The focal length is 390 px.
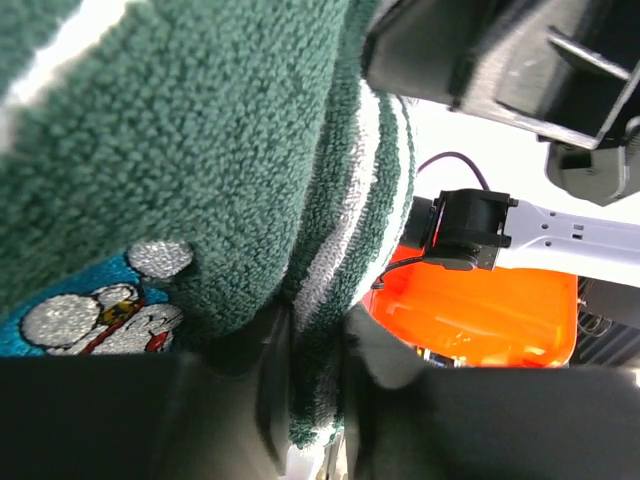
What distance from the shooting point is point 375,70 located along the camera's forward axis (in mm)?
99

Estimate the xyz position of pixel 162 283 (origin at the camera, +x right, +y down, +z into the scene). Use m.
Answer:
(-0.036, 0.009, 0.089)

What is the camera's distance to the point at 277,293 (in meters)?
0.114

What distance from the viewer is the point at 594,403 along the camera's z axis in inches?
1.24

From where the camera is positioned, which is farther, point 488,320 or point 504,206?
point 488,320

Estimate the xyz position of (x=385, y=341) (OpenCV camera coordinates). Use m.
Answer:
(0.014, 0.022, 0.088)

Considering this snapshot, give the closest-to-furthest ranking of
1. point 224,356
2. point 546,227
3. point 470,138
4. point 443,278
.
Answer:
point 224,356 < point 546,227 < point 470,138 < point 443,278

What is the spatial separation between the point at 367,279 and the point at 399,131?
0.146 feet

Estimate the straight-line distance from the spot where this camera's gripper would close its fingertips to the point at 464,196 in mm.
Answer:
333

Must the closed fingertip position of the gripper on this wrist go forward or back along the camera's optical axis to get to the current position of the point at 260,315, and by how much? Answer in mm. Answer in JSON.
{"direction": "back", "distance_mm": 44}

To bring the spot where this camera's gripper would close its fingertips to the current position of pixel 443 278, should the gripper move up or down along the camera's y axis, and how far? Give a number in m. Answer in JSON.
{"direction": "down", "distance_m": 0.053}

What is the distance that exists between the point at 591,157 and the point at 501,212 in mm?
188

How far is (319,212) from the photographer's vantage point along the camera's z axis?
0.107 metres

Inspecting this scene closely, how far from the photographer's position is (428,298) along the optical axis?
81.3 centimetres

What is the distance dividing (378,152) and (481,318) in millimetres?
756

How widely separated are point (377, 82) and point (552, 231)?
35.8 cm

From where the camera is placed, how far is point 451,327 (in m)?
0.811

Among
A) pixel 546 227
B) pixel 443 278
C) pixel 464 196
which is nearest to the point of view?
pixel 546 227

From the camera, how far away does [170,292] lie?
9.1cm

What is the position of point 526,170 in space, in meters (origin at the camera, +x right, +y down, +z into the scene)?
(0.387, -0.138, 0.731)

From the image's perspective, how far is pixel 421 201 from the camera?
0.457 m

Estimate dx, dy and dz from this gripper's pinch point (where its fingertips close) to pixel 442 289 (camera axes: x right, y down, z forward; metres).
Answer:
(0.252, 0.075, 0.656)

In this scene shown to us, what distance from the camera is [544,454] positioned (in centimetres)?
2.9

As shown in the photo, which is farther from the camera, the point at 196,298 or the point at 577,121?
the point at 577,121

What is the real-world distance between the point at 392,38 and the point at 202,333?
0.090 meters

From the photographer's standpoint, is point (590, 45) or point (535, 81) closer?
point (535, 81)

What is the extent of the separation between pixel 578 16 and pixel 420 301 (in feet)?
2.471
